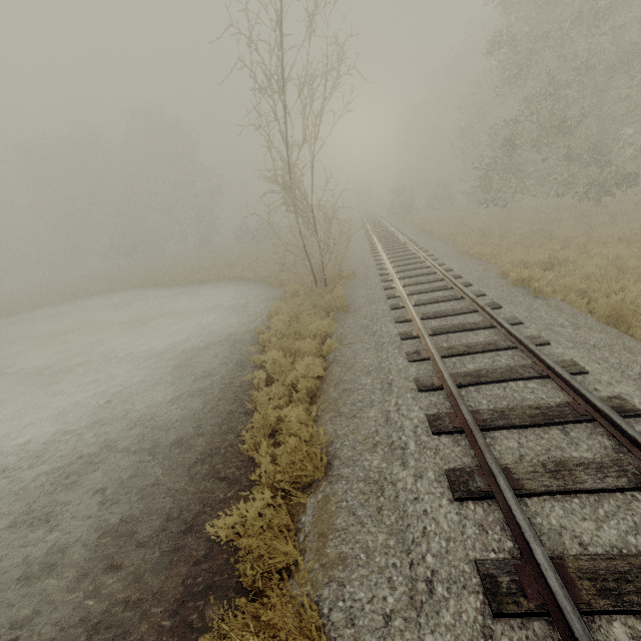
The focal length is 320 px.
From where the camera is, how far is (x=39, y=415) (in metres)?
8.94

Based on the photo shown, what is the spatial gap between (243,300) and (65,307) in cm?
1883

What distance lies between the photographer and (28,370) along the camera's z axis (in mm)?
12891

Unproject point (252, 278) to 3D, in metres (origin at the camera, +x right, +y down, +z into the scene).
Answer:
(-4.32, -2.66, 20.50)

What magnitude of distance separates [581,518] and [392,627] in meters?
1.99

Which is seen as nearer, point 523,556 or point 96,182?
point 523,556

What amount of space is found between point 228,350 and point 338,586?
8257 millimetres

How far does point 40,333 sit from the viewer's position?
19.0 meters

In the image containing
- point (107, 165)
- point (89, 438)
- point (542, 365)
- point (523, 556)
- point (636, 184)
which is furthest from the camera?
point (107, 165)

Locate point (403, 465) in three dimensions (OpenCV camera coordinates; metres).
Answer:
(1.04, 1.82, 4.04)

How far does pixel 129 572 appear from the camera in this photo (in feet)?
13.5

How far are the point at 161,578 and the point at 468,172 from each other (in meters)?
32.6

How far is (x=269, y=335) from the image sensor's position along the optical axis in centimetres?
1005

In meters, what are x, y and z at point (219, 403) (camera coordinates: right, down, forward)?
(-2.36, 1.94, 7.51)

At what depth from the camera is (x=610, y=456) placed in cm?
350

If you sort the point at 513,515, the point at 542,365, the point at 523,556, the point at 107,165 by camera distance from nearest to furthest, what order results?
the point at 523,556 < the point at 513,515 < the point at 542,365 < the point at 107,165

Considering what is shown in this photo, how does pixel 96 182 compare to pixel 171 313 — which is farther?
pixel 96 182

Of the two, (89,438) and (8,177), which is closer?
(89,438)

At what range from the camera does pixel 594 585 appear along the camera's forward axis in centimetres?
246

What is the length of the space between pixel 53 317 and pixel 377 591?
27.8m

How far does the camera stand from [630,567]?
8.27 feet
